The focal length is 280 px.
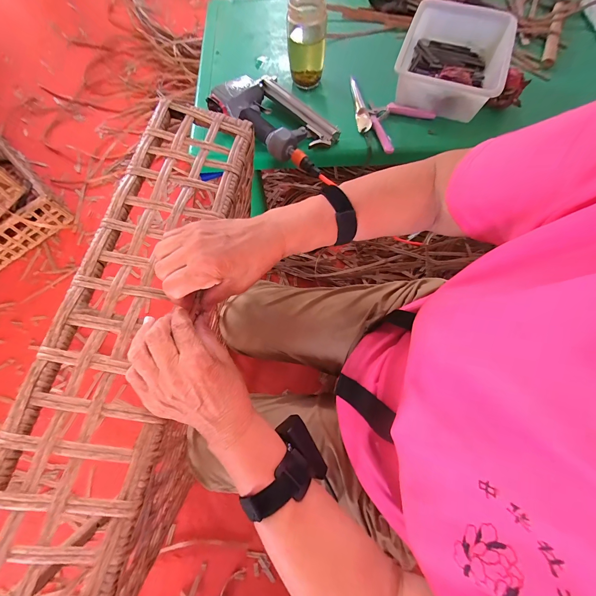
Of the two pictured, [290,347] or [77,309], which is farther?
[290,347]

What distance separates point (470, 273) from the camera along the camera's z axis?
263mm

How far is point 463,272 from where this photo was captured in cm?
27.1

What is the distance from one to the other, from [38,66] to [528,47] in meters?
2.085

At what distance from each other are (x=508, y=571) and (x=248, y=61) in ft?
3.079

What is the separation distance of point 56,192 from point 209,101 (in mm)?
1006

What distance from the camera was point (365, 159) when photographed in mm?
590

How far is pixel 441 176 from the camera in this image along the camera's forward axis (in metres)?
0.309

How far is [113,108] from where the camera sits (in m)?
1.287

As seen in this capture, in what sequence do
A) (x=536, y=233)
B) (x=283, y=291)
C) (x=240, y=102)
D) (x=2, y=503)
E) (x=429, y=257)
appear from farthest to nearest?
(x=429, y=257) > (x=240, y=102) > (x=283, y=291) > (x=2, y=503) > (x=536, y=233)

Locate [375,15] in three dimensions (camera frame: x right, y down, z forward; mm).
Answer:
(215, -788, 788)

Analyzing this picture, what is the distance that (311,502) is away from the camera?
0.271 m

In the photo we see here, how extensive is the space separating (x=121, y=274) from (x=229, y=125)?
253mm

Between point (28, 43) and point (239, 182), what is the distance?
2068 mm

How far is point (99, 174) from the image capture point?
118.6 centimetres

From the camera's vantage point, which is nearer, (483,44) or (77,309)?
(77,309)

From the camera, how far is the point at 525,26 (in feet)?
2.428

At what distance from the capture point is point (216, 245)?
0.263 m

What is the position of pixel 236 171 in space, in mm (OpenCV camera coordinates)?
(-82, -169, 377)

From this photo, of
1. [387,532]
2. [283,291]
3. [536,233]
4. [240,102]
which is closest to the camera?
[536,233]

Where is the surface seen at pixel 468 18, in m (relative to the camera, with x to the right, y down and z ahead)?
(0.406, -0.666, 0.672)

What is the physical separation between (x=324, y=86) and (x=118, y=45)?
1.589 meters

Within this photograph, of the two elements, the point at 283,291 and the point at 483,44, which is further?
the point at 483,44
